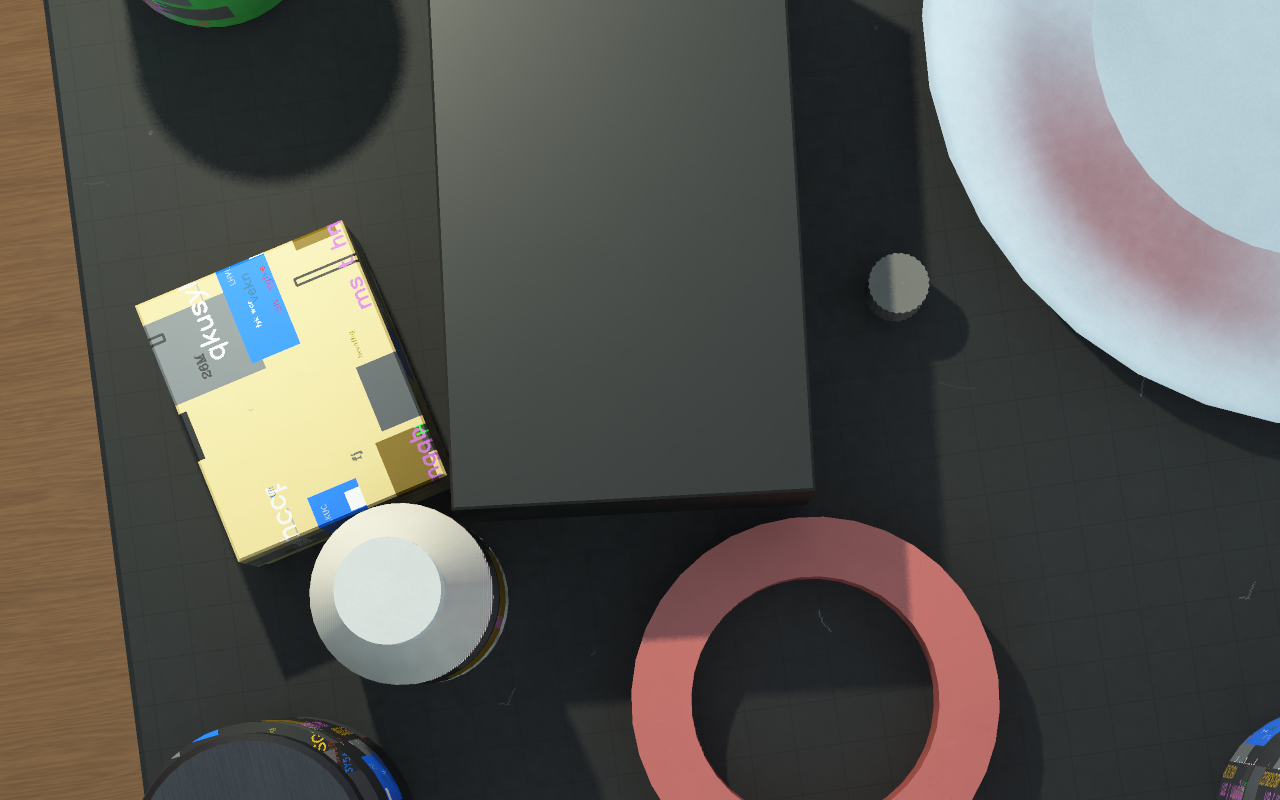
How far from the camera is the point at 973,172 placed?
965mm

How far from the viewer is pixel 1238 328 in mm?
968

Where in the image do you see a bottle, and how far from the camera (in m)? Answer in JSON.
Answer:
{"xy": [408, 596], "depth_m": 0.862}

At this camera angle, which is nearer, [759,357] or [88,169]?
[759,357]

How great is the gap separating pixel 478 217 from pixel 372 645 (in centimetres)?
13.1

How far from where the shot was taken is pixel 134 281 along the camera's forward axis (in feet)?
3.249

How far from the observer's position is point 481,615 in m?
0.895

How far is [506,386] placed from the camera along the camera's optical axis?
0.908 metres

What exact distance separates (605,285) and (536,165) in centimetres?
4.1

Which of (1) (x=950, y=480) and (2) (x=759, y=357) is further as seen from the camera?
(1) (x=950, y=480)

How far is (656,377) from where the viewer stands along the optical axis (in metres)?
0.907

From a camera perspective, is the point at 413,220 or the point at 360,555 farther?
the point at 413,220

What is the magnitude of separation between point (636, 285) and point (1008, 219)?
0.427 feet

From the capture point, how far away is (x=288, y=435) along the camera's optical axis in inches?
36.86

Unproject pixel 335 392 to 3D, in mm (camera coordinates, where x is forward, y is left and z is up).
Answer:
(937, 92, 2)

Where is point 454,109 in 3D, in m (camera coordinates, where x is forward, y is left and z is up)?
(0.915, 0.055, 0.086)

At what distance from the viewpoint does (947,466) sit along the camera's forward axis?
980 mm

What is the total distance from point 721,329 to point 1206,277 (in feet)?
0.553

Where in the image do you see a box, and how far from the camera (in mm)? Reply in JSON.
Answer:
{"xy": [295, 394], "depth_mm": 937}
